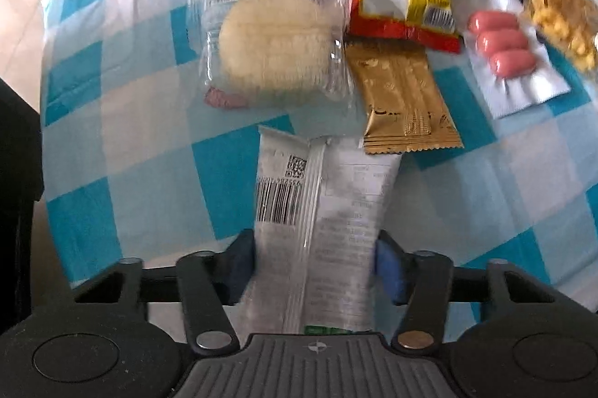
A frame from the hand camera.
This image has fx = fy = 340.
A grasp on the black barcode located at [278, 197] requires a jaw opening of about 18 mm.
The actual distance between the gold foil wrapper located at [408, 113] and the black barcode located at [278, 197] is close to 73 mm.
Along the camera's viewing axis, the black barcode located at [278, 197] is 141 mm out.
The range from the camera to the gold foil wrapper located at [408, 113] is 158 mm.
